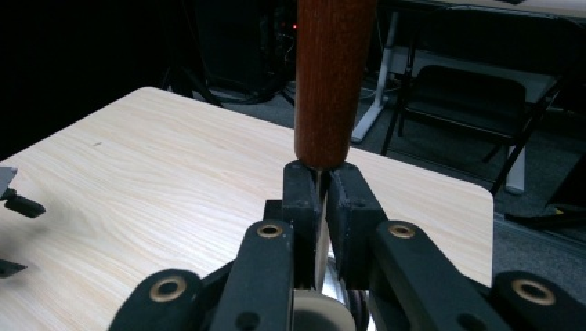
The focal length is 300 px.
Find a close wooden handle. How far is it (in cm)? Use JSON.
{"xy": [335, 21], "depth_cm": 6.9}
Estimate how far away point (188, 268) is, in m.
0.39
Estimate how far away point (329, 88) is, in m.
0.08
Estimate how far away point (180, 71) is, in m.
1.68
